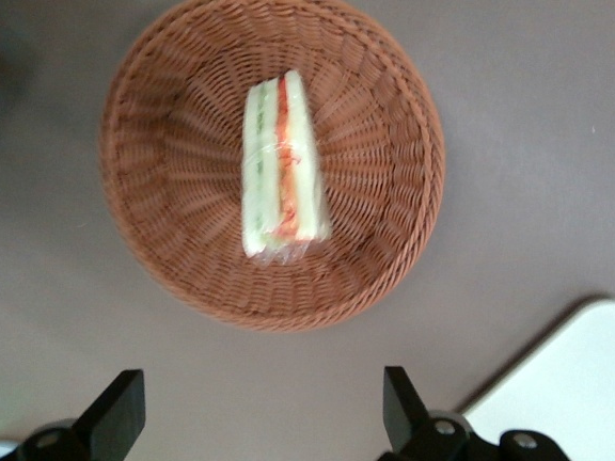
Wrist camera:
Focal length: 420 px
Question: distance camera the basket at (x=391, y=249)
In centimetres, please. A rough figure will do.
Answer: The distance between the lens and the basket at (x=391, y=249) is 36cm.

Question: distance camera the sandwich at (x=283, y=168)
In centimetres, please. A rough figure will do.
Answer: The distance between the lens and the sandwich at (x=283, y=168) is 29cm.

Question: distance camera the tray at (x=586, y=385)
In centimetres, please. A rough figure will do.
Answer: The distance between the lens and the tray at (x=586, y=385) is 42cm.

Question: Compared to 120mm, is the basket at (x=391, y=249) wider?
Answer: yes

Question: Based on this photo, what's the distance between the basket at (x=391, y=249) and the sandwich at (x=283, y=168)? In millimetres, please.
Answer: Taking depth into account, the basket at (x=391, y=249) and the sandwich at (x=283, y=168) are 128mm apart.

